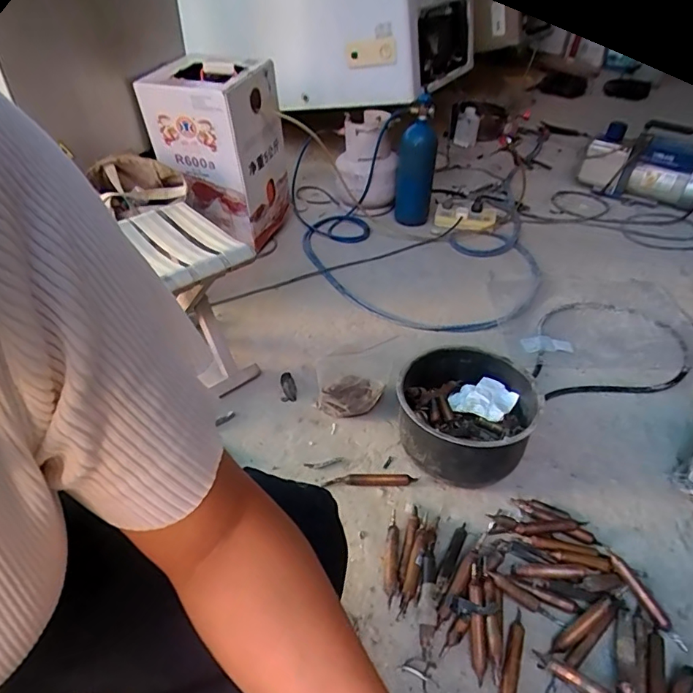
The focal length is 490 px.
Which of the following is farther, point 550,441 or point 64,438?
point 550,441

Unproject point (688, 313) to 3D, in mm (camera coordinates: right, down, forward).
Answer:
(807, -79, 1155)

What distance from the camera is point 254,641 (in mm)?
275

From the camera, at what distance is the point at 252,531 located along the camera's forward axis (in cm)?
29.8

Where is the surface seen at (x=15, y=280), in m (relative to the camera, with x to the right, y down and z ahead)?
(-0.107, -0.021, 0.158)

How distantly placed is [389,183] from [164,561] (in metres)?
1.303

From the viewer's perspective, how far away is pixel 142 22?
102.9cm

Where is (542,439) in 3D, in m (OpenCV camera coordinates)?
(0.358, 0.170, 0.893)

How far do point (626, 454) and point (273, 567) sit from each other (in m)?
0.811

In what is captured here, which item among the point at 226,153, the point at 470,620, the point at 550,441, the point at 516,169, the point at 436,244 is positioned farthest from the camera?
the point at 516,169

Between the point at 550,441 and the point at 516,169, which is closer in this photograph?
the point at 550,441

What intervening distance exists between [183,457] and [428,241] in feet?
4.220

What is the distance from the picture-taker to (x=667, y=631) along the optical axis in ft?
2.118

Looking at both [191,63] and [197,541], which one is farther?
[191,63]

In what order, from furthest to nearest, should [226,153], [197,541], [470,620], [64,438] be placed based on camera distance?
[226,153] > [470,620] > [197,541] > [64,438]

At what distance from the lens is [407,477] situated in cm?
82.3

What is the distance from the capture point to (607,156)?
152.7cm

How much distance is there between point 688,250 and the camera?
1.404 m

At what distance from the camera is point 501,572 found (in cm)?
70.0

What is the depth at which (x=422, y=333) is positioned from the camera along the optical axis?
1.115 metres

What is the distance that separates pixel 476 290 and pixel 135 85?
0.953 meters

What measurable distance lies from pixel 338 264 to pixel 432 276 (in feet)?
0.866

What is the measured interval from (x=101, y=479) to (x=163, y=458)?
27 millimetres
